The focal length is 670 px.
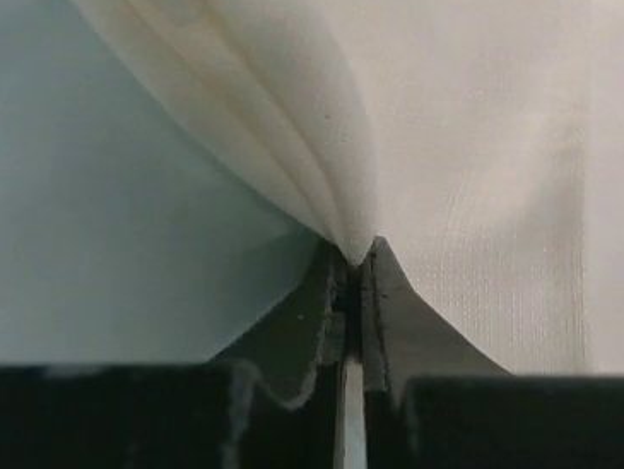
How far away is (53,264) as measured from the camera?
12.9 cm

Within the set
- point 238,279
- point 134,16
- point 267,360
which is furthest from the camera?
point 238,279

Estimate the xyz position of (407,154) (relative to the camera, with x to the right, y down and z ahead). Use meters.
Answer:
(0.023, -0.019, 0.155)

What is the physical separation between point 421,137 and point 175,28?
0.063 m

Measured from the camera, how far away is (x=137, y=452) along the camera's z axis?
0.112 ft

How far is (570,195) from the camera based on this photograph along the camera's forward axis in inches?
7.09

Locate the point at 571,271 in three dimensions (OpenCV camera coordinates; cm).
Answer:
(7.2, 1.0, 18.1)

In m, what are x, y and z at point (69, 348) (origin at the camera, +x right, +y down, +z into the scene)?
(-0.046, 0.021, 0.132)

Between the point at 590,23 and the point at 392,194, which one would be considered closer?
the point at 392,194

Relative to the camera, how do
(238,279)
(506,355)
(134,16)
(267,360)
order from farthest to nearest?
(506,355) > (238,279) > (134,16) > (267,360)

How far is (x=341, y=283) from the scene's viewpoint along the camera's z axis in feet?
0.380

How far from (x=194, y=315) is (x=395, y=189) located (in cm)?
5.2

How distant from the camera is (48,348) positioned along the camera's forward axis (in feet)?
0.428

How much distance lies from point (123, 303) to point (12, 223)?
0.084ft

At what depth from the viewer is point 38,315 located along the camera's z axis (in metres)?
0.129

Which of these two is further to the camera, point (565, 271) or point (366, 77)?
point (565, 271)

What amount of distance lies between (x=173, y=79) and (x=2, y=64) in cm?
3.0

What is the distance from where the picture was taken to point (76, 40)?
126 millimetres

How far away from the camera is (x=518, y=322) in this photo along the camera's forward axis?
0.170m

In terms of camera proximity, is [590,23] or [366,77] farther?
[590,23]

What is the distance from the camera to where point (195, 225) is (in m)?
0.140

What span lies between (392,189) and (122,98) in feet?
0.202
